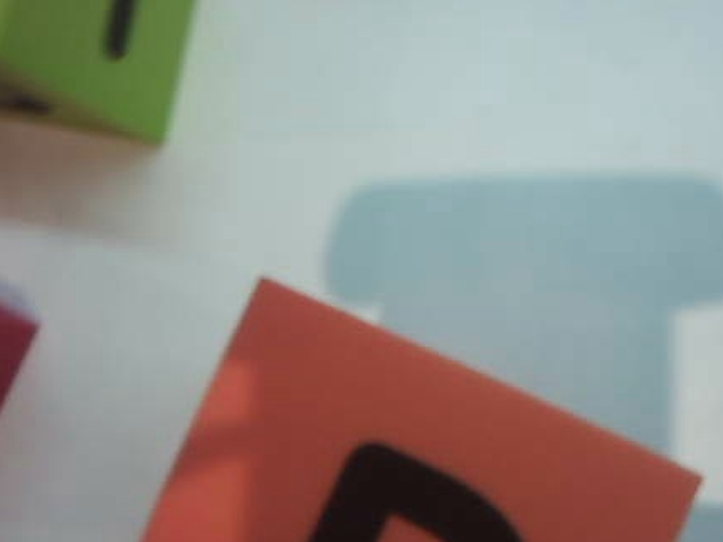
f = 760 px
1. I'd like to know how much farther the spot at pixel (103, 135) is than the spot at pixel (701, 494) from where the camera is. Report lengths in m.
0.049
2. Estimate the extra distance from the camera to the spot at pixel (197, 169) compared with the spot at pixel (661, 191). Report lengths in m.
0.032
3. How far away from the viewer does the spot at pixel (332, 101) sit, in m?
0.171
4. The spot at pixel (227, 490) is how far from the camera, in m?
0.081
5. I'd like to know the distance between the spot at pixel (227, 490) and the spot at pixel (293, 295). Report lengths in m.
0.021
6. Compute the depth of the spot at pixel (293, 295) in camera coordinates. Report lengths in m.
0.083
